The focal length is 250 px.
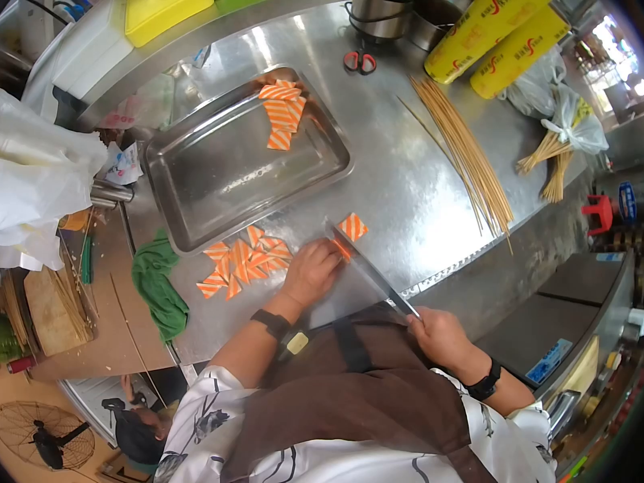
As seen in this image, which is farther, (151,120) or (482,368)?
(151,120)

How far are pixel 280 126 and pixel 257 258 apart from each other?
0.851 feet

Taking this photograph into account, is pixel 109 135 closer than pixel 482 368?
No

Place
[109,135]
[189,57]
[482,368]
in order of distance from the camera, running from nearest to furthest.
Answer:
[482,368] → [109,135] → [189,57]

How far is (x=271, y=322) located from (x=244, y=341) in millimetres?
62

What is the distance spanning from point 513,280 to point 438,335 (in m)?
1.540

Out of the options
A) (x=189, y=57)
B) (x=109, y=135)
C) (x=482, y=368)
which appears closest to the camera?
(x=482, y=368)

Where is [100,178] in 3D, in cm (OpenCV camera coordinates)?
(-48.6, -13.7, 36.9)

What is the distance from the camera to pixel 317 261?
1.354ft

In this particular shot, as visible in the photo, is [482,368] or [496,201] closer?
[482,368]

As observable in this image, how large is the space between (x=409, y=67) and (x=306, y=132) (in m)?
0.507

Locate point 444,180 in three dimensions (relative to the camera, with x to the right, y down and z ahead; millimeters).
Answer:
(263, -126, 472)

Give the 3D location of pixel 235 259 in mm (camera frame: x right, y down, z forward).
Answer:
(-167, 35, 458)

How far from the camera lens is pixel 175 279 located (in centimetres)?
46.3

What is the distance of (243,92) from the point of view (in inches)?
18.06

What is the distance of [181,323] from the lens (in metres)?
0.462

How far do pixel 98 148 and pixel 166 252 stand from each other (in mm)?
269

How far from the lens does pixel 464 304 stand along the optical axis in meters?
1.324

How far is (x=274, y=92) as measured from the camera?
0.433 meters

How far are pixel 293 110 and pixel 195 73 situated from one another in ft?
1.072

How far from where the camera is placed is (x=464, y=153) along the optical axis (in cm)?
47.3

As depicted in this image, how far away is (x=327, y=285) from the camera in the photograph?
0.433 meters

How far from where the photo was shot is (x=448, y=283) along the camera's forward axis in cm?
129.2
